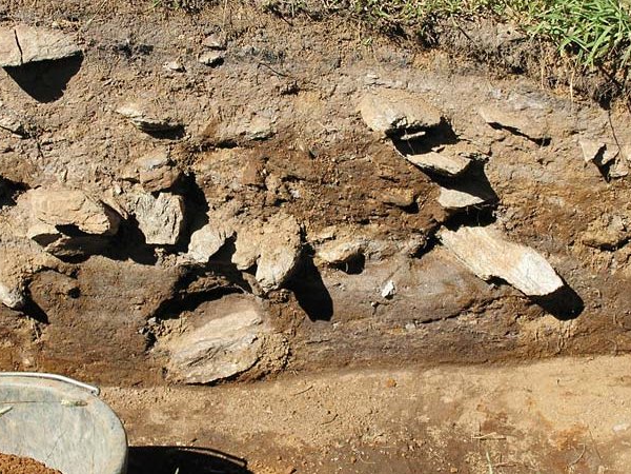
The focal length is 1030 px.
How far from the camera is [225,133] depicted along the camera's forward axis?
140 inches

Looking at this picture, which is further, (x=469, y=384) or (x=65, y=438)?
(x=469, y=384)

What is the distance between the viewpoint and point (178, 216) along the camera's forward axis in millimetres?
3585

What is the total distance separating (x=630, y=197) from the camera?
140 inches

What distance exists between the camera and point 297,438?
11.8 ft

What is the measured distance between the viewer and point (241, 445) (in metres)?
3.59

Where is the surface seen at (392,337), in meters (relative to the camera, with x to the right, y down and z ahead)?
(0.28, 0.37, 3.77)

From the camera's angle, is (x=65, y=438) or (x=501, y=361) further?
(x=501, y=361)

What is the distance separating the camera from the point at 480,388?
3723 mm

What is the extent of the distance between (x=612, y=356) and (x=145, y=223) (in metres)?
1.75

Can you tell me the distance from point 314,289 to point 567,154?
3.28 ft

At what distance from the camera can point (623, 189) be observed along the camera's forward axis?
3560 mm

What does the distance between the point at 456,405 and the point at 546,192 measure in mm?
811

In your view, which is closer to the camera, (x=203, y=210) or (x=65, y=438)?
(x=65, y=438)

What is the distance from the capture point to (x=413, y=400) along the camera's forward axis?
370cm

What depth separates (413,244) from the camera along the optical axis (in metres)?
3.68

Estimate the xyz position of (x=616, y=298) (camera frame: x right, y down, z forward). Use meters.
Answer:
(1.07, 0.22, 3.69)

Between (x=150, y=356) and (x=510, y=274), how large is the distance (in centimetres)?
134

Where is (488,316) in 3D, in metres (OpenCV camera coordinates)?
(0.62, 0.29, 3.72)

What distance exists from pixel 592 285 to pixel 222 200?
135 centimetres

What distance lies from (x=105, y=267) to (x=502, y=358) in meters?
1.48
